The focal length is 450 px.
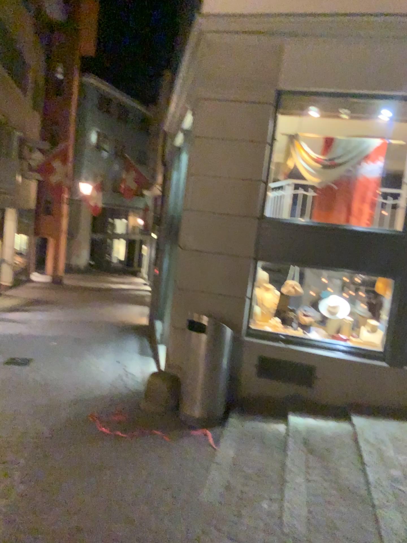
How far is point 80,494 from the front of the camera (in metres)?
3.24

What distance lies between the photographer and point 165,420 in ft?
15.5

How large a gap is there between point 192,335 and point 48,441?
173 cm

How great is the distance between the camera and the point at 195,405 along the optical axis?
15.5 ft

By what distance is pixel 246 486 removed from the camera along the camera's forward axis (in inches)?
134

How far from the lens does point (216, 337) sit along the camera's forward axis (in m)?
4.76

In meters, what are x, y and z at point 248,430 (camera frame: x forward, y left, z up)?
(4.57, -0.46, -1.67)

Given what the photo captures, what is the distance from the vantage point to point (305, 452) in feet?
13.2

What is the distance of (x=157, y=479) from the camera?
11.5ft

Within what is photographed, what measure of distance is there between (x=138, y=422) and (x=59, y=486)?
1.34 m

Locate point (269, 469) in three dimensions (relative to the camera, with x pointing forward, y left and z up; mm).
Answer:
(3711, -549, -1676)

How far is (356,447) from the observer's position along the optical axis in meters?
4.11

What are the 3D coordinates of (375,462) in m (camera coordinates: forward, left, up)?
(3.77, -1.45, -1.65)

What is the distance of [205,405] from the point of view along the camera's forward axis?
15.5 feet
